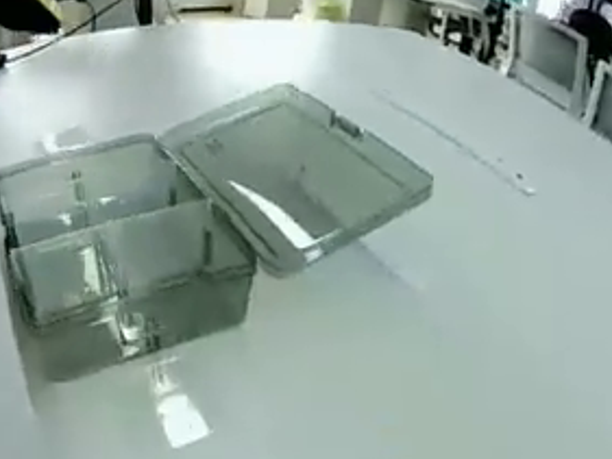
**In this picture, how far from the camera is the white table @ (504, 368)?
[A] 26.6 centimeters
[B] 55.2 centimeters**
[A]

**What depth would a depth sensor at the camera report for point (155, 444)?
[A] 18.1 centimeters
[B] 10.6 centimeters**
[A]

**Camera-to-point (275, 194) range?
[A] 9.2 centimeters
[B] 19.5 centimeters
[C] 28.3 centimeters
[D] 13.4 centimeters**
[C]

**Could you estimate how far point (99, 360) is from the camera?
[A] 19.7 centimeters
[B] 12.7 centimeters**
[A]

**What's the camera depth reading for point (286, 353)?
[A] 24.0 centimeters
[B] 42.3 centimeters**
[A]

